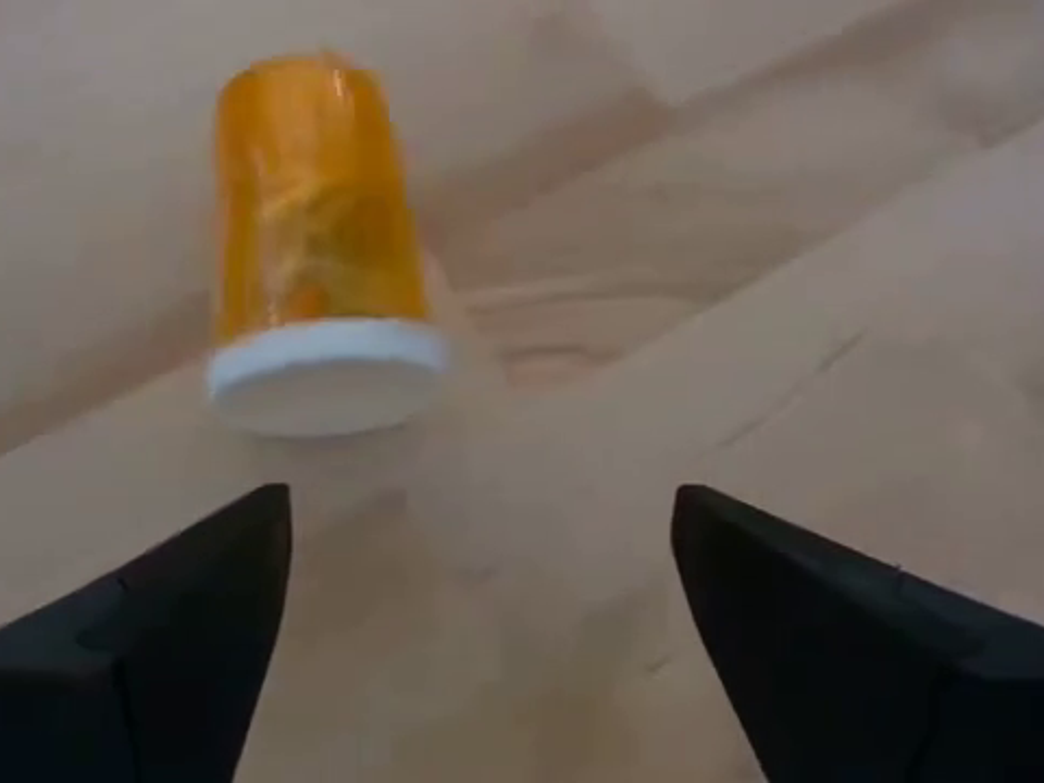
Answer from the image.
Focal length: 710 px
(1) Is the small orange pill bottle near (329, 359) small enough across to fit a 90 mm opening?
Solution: yes
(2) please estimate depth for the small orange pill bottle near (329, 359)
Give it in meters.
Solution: Approximately 0.119 m.
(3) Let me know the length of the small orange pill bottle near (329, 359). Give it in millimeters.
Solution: Around 77 mm long.
